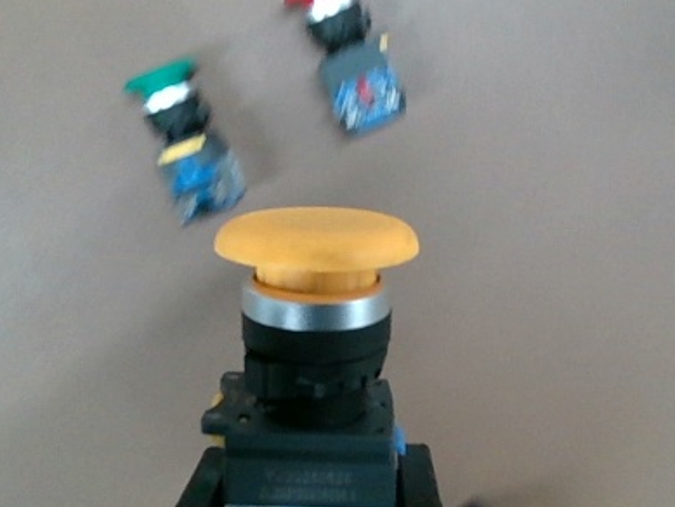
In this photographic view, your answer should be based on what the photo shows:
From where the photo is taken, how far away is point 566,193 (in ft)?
1.22

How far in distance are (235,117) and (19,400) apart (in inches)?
8.92

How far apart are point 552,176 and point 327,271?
275 millimetres

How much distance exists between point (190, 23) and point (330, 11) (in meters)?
0.08

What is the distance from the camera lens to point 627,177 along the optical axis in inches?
14.46

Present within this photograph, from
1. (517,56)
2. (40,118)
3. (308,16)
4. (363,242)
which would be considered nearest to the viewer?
(363,242)

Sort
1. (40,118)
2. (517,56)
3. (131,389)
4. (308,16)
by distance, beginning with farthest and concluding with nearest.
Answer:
(131,389) > (40,118) > (517,56) > (308,16)

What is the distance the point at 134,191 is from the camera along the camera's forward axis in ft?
1.26

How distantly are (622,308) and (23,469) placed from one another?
38.9 cm

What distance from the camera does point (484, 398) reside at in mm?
411

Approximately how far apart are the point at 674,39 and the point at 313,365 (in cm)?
31.2

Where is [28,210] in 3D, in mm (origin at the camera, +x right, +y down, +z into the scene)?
(-177, -25, 390)

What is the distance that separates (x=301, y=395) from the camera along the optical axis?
0.428 ft

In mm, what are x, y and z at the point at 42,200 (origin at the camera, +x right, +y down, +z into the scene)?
(-168, -30, 388)

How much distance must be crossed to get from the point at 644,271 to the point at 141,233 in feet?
0.96

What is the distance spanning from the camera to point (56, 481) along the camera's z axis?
1.454ft

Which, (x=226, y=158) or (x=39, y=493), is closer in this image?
(x=226, y=158)

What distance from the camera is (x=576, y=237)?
0.38 meters

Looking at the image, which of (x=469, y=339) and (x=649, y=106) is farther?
(x=469, y=339)

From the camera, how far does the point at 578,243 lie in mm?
380

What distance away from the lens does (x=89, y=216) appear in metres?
0.39

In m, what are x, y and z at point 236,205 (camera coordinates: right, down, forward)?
(-0.057, -0.027, 0.383)

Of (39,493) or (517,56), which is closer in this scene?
(517,56)
